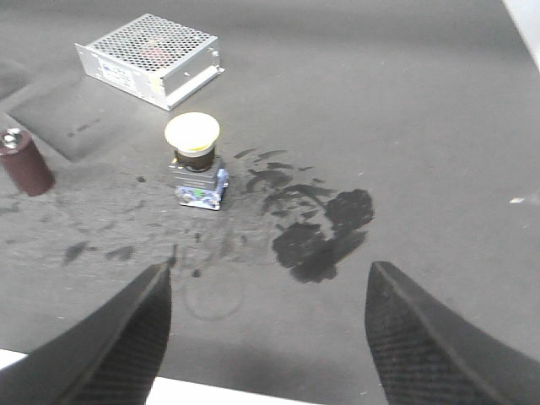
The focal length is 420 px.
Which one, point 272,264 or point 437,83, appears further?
point 437,83

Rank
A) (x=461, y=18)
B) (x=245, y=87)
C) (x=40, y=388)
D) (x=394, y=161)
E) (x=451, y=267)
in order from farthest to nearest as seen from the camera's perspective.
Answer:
(x=461, y=18) → (x=245, y=87) → (x=394, y=161) → (x=451, y=267) → (x=40, y=388)

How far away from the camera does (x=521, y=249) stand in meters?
0.324

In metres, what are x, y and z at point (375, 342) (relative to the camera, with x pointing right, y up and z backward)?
(0.028, -0.041, -0.112)

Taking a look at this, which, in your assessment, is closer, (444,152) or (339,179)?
(339,179)

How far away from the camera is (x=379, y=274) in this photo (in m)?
0.108

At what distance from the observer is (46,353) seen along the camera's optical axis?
0.244 feet

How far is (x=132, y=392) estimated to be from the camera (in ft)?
0.288

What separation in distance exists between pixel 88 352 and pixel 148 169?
0.320 m

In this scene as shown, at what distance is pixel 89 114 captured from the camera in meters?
0.436

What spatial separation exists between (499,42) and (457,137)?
0.217m

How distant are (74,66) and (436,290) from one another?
45.7cm

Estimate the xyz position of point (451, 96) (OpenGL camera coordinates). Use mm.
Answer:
(198, 100, -459)

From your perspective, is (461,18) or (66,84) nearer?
(66,84)

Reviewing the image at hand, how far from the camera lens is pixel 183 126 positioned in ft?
1.007

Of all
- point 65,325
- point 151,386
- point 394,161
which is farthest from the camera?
point 394,161

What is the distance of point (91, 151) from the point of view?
398 mm

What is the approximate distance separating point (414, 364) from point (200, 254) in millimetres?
247

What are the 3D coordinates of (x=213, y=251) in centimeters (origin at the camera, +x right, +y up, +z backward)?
(-4.3, -4.8, -32.2)

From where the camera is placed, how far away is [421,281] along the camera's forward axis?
305 mm

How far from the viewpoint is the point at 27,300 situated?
29.4 cm

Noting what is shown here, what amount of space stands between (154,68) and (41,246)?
0.204m

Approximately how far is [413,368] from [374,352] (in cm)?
2.5
